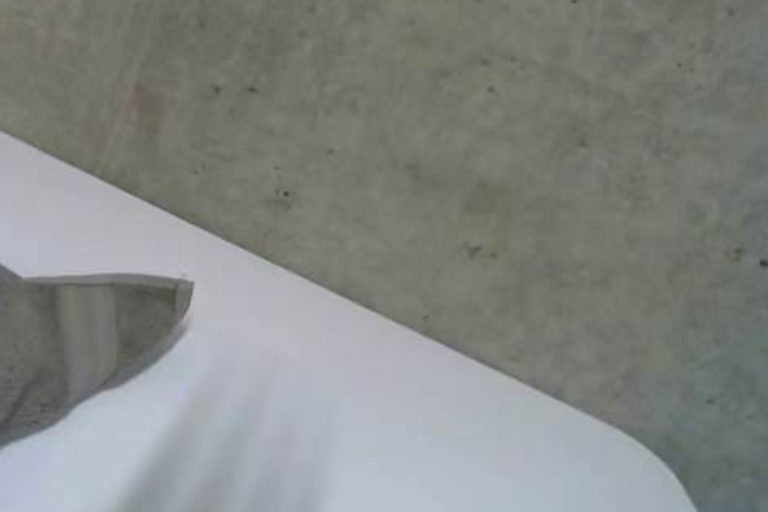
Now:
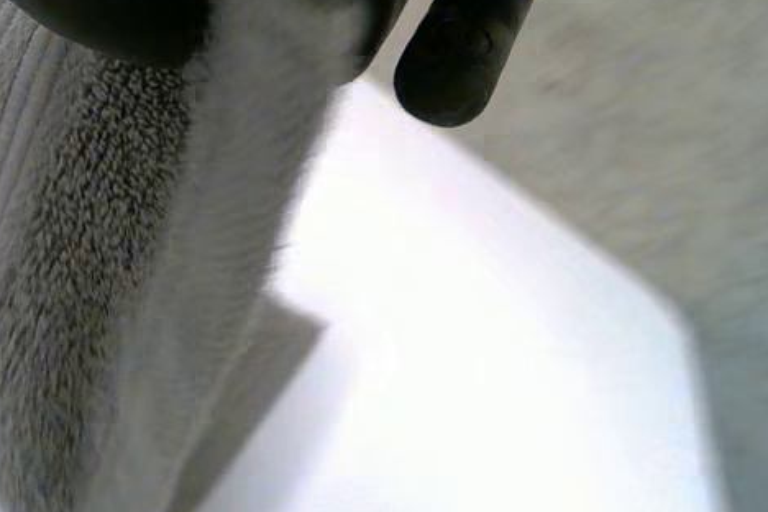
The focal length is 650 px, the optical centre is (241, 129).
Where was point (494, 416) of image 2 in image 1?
out of view
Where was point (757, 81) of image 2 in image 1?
[653, 212]
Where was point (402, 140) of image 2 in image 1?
[351, 341]
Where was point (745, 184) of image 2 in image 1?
[674, 308]
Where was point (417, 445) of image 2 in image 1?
out of view
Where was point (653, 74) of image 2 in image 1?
[564, 221]
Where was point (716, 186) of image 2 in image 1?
[649, 315]
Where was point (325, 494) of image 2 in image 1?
out of view
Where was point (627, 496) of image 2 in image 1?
out of view
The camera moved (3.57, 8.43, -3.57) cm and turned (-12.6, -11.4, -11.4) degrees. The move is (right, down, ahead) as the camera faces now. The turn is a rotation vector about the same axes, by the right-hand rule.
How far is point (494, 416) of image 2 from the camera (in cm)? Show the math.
Match in image 1: out of view, so can't triangulate
Depth ≈ 39.3 cm
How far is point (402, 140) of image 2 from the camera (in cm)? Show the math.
Match in image 1: (351, 341)
Lens distortion: small
Without the rotation = (351, 341) rotated by (12.6, 11.4, 11.4) degrees = (450, 228)
Parallax in y = 228 - 140 = 88 px
Pixels from centre = 228 - 129 = 99 px
Depth = (focal length * move down - pixels from centre * move ahead) / parallax = (650 * 8.43 - 99 * (-3.57)) / 88 = (5479.5 - (-353.43)) / 88 = 5832.93 / 88 = 66.3 cm
